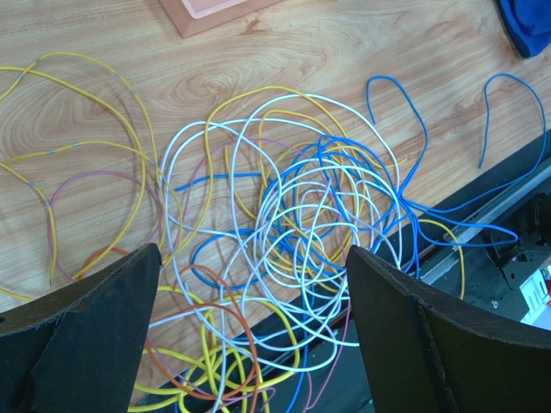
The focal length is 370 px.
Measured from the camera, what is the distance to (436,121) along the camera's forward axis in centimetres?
38.6

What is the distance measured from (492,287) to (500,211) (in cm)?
8.6

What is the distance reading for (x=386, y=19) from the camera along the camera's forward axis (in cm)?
37.2

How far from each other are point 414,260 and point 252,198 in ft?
0.552

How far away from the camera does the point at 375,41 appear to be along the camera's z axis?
35.9 cm

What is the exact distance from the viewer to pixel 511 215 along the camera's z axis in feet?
1.351

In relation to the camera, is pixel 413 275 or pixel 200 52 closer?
pixel 200 52

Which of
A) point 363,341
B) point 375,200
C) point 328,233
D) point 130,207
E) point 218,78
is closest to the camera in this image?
point 363,341

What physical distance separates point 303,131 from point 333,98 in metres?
0.048

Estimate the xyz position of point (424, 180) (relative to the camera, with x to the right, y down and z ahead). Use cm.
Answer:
(14.2, -2.5, 36.5)

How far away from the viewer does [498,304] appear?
0.380 metres

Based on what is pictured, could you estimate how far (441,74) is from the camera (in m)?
0.401

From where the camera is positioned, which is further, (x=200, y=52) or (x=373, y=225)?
(x=373, y=225)

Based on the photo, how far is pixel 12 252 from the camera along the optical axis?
0.195 m

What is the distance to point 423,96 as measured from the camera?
1.252 ft

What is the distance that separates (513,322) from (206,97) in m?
0.233

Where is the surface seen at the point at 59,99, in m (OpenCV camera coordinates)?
(-0.130, -0.065, 0.217)

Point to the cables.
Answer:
[295, 215]
